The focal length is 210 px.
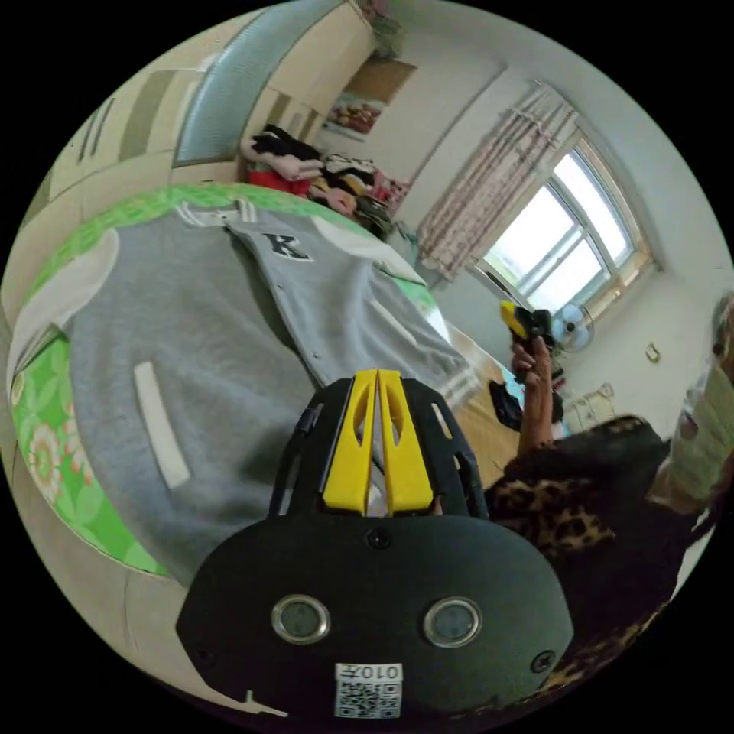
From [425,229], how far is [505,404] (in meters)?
1.772

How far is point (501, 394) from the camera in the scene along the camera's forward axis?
1246 millimetres

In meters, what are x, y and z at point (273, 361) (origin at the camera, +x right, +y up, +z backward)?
(-0.114, 0.015, -0.240)

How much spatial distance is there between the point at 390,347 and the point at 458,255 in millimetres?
2139

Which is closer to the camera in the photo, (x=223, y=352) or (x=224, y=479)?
(x=224, y=479)

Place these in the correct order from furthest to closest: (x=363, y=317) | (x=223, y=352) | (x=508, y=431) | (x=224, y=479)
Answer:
(x=508, y=431) > (x=363, y=317) > (x=223, y=352) > (x=224, y=479)

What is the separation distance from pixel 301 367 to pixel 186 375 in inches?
5.28

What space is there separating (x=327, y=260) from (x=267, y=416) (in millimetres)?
396

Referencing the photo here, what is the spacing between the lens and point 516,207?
145.4cm

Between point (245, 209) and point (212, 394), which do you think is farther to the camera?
point (245, 209)

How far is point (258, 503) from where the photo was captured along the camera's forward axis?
15.0cm

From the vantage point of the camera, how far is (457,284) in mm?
2268

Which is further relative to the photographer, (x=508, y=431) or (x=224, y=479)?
(x=508, y=431)

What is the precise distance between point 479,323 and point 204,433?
9.738ft

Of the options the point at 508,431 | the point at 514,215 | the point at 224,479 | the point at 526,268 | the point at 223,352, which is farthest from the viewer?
the point at 526,268

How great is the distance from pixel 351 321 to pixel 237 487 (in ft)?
0.931

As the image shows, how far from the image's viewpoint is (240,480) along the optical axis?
0.155 meters

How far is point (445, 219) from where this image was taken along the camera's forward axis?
5.492ft

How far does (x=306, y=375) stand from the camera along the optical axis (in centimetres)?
25.1

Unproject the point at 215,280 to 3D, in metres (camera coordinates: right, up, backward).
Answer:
(-0.242, 0.147, -0.267)

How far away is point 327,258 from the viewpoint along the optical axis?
0.459 m

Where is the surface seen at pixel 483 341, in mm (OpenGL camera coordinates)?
(1588, 455, -2715)

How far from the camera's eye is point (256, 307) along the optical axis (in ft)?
0.923
